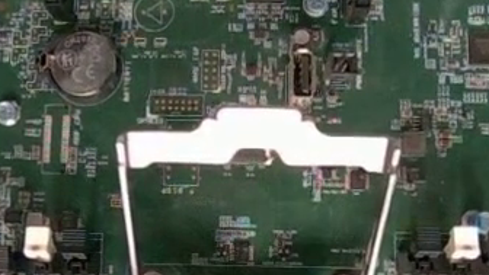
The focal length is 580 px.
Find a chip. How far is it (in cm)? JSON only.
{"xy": [483, 41], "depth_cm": 17.5}
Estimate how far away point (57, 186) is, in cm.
17.5
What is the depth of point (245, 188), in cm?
17.3
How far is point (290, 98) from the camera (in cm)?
17.4
